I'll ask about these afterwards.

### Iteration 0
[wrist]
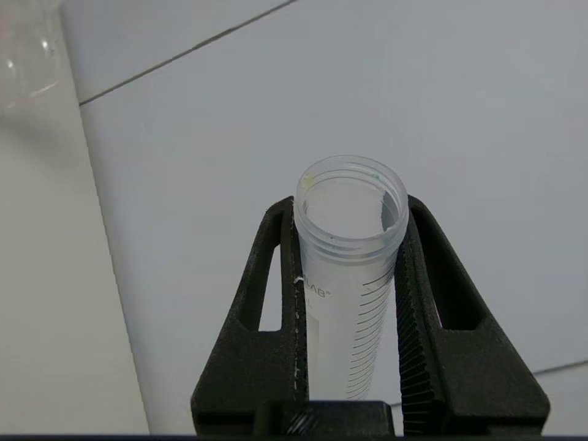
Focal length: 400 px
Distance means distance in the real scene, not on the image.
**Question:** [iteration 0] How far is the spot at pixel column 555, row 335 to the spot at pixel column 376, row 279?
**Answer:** about 25 centimetres


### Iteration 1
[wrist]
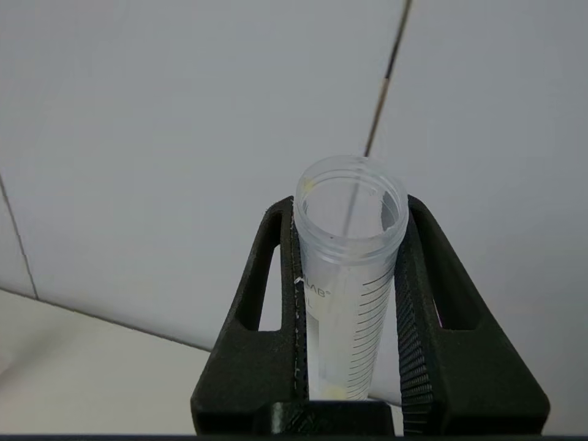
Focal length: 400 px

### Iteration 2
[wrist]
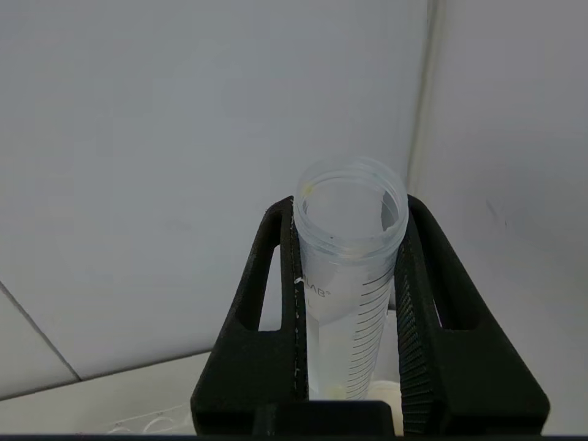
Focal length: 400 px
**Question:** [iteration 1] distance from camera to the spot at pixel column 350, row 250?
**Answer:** about 14 centimetres

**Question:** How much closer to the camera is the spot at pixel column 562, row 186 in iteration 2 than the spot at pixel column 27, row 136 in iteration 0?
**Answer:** 15 centimetres

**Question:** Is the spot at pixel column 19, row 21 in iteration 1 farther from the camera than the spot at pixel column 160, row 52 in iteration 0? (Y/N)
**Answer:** N

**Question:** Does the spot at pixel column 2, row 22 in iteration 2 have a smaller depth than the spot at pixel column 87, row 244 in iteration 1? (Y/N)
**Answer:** Y

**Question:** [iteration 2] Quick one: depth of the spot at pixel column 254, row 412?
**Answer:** about 9 centimetres

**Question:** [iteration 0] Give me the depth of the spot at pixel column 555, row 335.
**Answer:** about 31 centimetres

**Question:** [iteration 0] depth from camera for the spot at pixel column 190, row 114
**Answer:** about 43 centimetres

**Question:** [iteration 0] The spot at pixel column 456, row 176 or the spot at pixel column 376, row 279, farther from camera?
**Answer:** the spot at pixel column 456, row 176

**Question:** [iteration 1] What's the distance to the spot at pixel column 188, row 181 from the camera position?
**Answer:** about 41 centimetres

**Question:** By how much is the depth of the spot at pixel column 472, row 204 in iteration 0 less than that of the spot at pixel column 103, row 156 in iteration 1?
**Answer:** 8 centimetres

